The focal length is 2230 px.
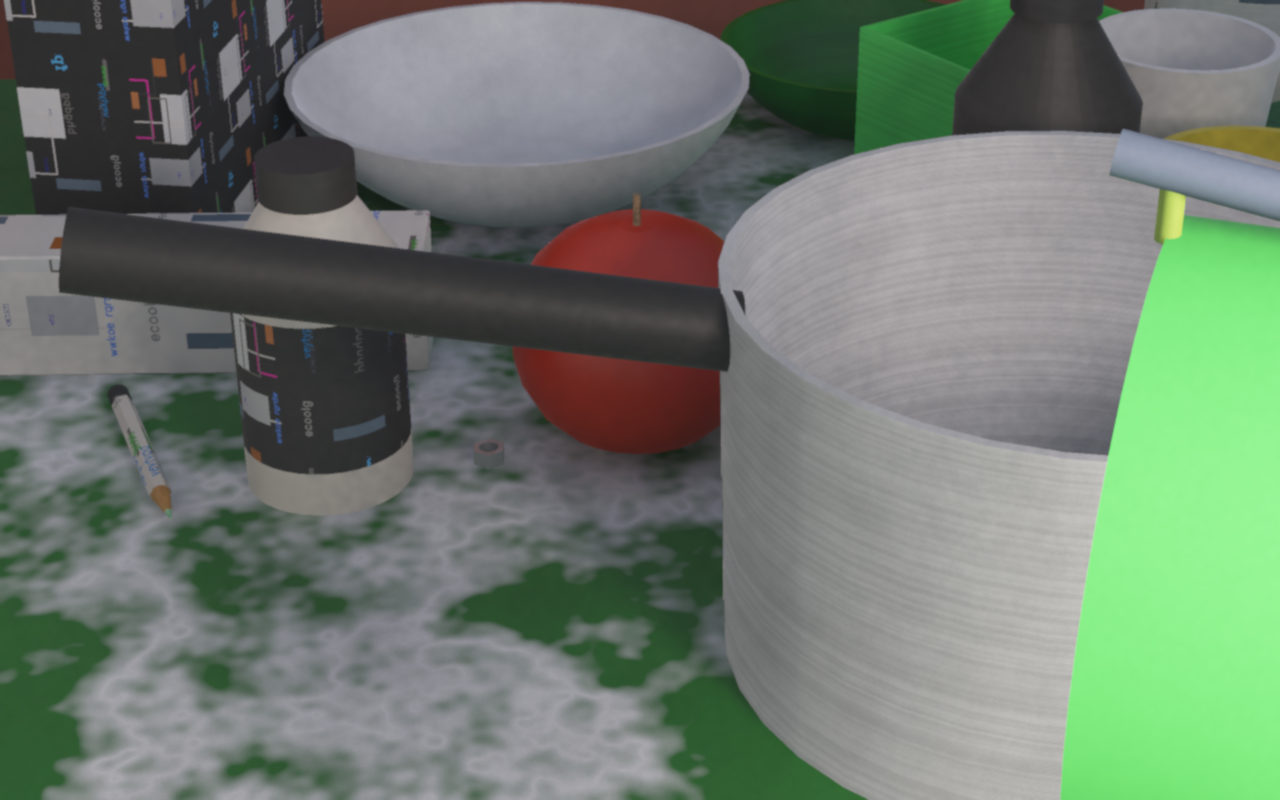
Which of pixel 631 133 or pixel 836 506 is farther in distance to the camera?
pixel 631 133

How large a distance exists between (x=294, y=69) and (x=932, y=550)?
475 millimetres

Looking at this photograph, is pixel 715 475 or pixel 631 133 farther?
pixel 631 133

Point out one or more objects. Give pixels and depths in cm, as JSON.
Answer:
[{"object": "pencil", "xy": [141, 447], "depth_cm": 72.6}]

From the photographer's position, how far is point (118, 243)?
21.55 inches

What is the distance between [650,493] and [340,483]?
9.8cm

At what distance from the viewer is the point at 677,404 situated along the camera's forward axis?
697 millimetres

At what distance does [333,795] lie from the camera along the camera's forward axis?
0.580m

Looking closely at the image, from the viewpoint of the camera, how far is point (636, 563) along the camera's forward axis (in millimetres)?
676

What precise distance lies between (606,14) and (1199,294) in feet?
2.347

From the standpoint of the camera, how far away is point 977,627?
1.745 feet

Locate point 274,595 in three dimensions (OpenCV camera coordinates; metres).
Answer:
(-0.109, 0.058, 0.662)

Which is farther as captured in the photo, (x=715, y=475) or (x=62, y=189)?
(x=62, y=189)

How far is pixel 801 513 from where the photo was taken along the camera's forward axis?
0.555 meters

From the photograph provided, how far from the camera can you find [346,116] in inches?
36.83

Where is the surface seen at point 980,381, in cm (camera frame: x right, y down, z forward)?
(10.8, -0.6, 70.8)

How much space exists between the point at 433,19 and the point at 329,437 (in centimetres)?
34.2

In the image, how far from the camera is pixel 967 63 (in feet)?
2.895
